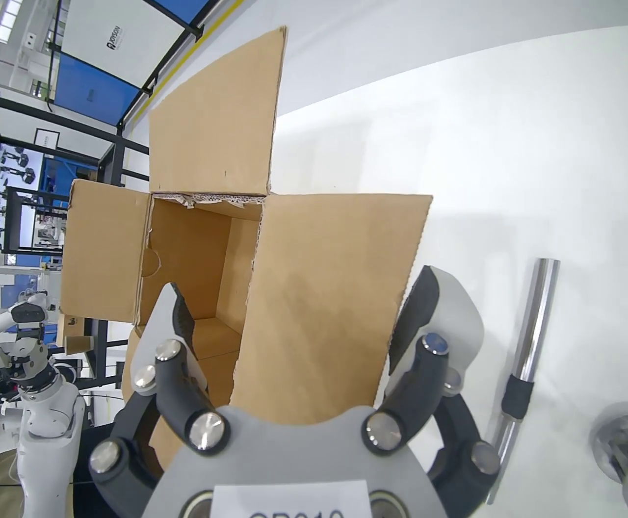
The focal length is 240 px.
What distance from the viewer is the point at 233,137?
0.720 ft

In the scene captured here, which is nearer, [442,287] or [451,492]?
[451,492]

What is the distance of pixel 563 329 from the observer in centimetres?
18.0

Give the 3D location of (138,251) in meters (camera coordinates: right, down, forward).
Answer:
(-0.281, -0.007, 0.385)

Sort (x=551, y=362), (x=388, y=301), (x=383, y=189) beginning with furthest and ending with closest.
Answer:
(x=383, y=189) > (x=551, y=362) > (x=388, y=301)

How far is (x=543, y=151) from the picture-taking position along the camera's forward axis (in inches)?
7.66

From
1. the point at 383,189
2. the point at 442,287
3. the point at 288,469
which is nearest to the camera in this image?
the point at 288,469

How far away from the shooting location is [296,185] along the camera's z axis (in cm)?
39.4

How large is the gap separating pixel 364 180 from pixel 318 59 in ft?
4.478

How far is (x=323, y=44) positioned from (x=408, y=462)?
1.697 m

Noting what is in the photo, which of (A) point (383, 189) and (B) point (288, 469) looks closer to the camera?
(B) point (288, 469)

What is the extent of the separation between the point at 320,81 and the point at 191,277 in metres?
1.284

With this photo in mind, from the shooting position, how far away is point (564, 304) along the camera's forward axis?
0.181 m

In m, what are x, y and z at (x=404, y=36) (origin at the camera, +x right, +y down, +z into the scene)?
(0.406, -0.945, 0.951)

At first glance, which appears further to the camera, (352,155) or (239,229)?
(239,229)

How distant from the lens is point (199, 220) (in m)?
0.443

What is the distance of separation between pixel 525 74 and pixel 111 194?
1.759 feet

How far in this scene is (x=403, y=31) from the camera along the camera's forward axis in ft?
3.135

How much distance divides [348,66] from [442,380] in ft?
4.743

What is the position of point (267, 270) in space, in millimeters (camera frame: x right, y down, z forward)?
(-31, 11, 177)

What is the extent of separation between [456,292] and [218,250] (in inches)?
18.19

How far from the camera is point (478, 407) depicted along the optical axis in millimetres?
214

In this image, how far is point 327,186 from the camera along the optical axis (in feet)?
1.154
